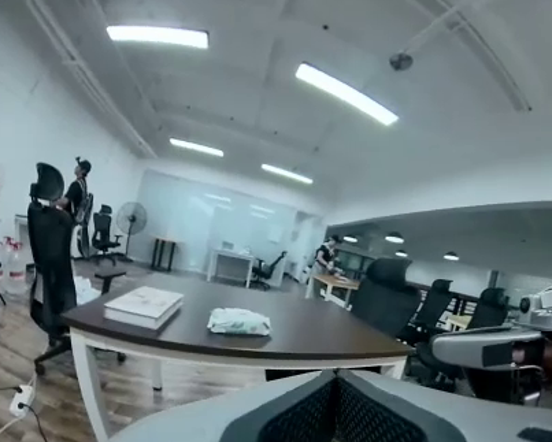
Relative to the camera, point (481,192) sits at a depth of 1.7m.
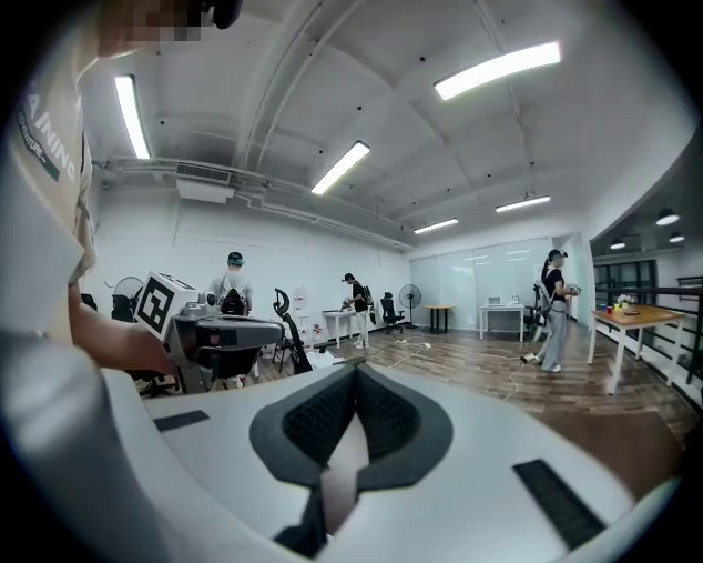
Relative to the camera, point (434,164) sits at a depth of 2.8m.
